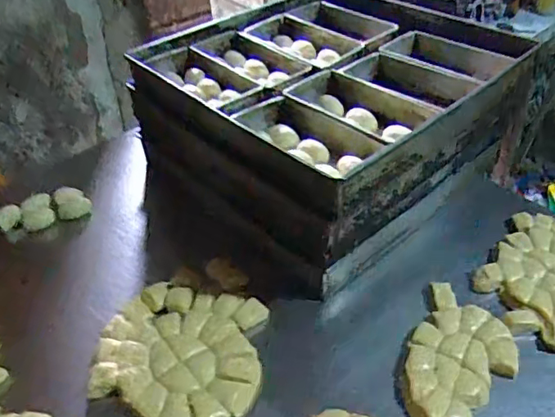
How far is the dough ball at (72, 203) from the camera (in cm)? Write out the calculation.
Edge pixels: (53, 203), (92, 203)
Real size ≈ 5.9 cm
Apparent size = 92 - 53 = 39 px
Focal length ≈ 550 px
Distance = focal length * real size / apparent size = 550 * 5.9 / 39 = 83.2 cm
